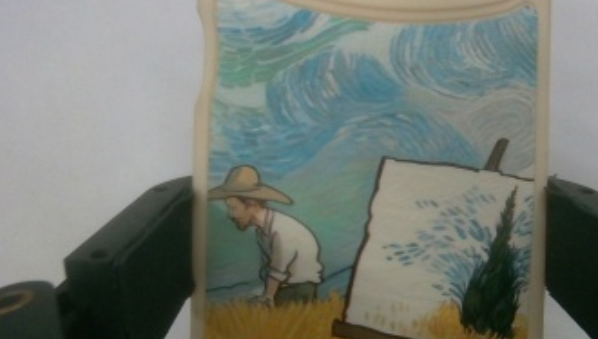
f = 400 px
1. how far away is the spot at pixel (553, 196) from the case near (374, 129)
It's about 3.9 cm.
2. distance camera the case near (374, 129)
Approximately 7.7 cm.
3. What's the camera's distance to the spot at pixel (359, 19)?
7.6 cm.
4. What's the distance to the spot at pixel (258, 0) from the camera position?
I'd say 7.8 cm.
